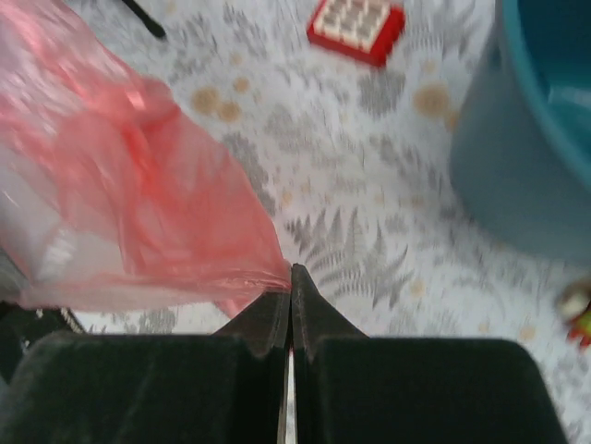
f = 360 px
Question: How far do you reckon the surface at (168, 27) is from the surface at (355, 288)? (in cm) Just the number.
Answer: 44.4

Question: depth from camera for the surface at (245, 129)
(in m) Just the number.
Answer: 0.468

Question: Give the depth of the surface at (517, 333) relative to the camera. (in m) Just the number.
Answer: 0.373

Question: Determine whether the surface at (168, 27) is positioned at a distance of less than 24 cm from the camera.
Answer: No

